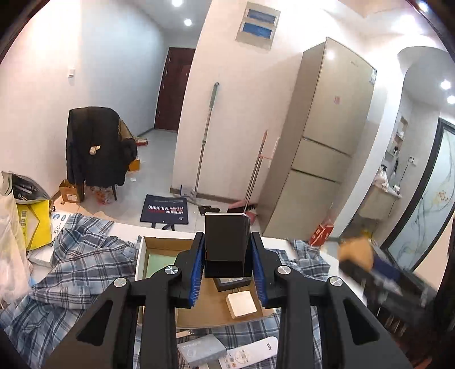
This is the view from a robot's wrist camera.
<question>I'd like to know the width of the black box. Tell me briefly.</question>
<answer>Edge to edge, the black box spans 1.1 inches.</answer>
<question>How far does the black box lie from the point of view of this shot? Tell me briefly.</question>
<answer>In this image, the depth of the black box is roughly 4.0 inches.</answer>
